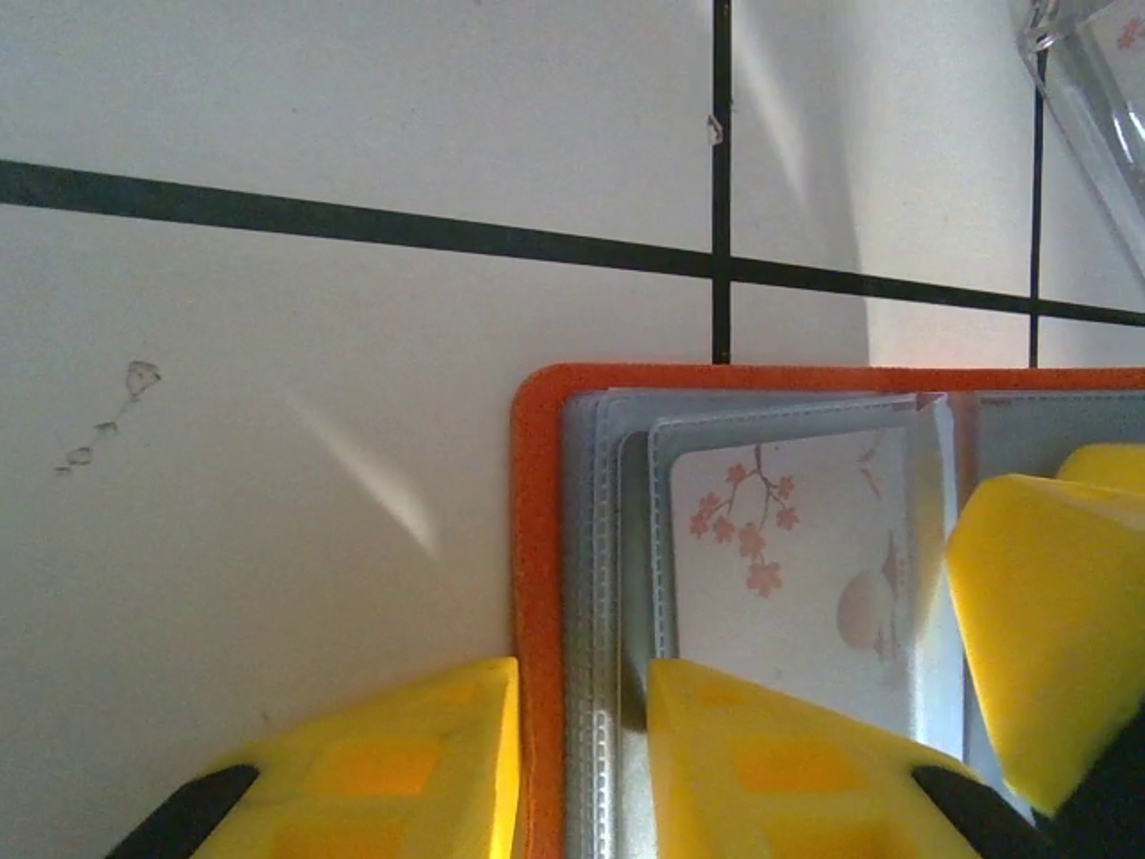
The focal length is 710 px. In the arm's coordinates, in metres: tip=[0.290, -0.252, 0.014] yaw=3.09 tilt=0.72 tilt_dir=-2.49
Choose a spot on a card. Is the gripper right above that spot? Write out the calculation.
Card: pixel (789, 528)
Going straight down, the gripper lands at: (579, 691)
Error right in the image ≈ 0.036 m
Error up in the image ≈ 0.019 m
Image right, in the arm's axes = (cos(yaw), sin(yaw)) = (cos(3.09), sin(3.09)) = (-0.999, 0.052)
Image up, in the arm's axes = (-sin(yaw), cos(yaw)) = (-0.052, -0.999)
Move = error right × image right + error up × image up = 0.036 × (-0.999, 0.052) + 0.019 × (-0.052, -0.999) = (-0.037, -0.017) m
Goal = tip + move = (0.290, -0.252) + (-0.037, -0.017) = (0.253, -0.269) m
Length of the move = √((-0.037)² + (-0.017)²) = 0.041 m
Lined up (within 0.02 m)? 0.041 ≥ 0.02, so no
